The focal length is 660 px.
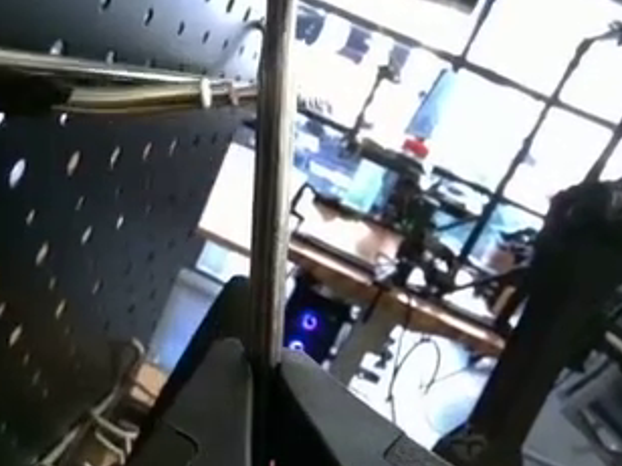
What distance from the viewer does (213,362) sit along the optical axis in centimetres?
9.3

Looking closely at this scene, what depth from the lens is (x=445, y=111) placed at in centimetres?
376.6

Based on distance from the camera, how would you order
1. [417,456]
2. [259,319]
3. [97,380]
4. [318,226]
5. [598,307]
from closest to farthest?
1. [417,456]
2. [259,319]
3. [97,380]
4. [598,307]
5. [318,226]

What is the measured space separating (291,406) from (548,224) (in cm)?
55.2

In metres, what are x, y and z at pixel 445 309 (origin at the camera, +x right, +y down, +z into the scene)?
(0.408, 0.244, 2.147)

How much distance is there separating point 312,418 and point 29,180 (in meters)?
0.097

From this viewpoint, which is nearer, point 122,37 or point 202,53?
point 122,37

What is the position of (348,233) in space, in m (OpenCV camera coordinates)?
(0.128, 0.003, 2.546)

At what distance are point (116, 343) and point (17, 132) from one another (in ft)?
0.548

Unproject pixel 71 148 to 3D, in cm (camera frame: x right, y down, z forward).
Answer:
(-5.9, -2.1, 15.4)

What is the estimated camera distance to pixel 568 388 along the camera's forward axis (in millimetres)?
2718

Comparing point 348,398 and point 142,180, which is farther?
point 142,180

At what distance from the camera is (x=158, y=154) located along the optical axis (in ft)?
0.722

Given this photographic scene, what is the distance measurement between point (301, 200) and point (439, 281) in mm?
774

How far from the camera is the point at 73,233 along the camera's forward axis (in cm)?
17.8

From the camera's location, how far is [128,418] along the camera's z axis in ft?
1.021

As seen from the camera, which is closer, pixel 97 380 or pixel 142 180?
pixel 142 180

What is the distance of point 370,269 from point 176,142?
77.77 inches

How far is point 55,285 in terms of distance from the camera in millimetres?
182

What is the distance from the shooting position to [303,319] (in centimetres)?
245.2

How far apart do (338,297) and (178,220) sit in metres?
2.111

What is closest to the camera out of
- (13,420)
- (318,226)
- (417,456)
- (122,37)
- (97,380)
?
(417,456)

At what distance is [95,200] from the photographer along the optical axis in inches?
7.20
